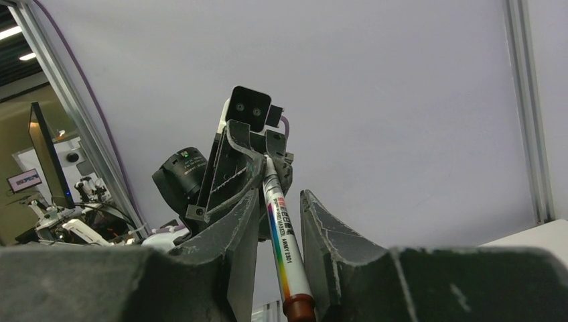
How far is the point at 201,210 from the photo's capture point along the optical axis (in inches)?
9.16

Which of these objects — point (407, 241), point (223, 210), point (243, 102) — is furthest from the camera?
point (407, 241)

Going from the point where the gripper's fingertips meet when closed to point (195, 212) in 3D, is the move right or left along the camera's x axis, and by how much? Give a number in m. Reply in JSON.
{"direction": "left", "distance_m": 0.067}

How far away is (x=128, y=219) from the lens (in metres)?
0.73

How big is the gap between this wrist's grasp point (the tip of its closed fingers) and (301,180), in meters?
0.60

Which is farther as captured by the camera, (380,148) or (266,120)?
(380,148)

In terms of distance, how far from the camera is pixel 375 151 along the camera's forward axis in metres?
0.73

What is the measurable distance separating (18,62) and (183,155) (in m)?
5.11

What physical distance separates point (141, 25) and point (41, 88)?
465.7cm

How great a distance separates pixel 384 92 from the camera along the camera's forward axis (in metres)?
0.69

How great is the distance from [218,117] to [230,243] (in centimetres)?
65.2

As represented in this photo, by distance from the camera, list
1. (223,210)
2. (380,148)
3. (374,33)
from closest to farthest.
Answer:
(223,210) → (374,33) → (380,148)

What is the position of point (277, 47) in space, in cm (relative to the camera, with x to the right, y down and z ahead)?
(-1.1, -26.3, 66.6)

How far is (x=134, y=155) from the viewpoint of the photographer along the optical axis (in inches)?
28.38

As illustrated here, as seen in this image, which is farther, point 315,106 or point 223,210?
point 315,106

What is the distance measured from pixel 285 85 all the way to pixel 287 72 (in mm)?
29

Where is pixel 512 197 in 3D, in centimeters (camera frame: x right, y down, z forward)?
(62.1, 9.6, 77.6)

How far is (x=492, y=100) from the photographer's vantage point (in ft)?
2.33

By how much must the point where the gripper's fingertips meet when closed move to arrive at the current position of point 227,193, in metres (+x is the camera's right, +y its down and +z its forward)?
(-0.040, 0.007, 0.071)

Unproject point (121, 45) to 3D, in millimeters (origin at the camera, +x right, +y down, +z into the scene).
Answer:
(-369, -266, 658)

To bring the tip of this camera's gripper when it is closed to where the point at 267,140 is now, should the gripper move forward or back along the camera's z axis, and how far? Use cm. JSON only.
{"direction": "forward", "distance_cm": 11.4}

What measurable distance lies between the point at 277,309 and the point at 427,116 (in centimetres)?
64.0

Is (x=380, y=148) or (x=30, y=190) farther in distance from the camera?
(x=30, y=190)

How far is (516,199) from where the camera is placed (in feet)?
2.55

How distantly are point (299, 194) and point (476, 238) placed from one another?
1.702 feet

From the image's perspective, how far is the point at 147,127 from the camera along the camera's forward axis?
70.4 cm

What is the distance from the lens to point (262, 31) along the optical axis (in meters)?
0.66
